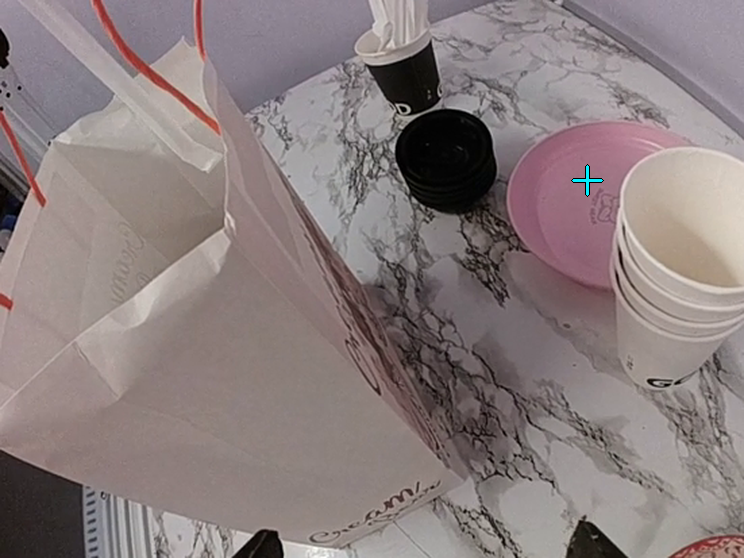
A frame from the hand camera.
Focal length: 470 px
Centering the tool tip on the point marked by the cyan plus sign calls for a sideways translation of 16 cm to the right.
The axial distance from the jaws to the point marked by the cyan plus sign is 36 cm.
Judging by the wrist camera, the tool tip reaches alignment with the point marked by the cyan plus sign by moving up.
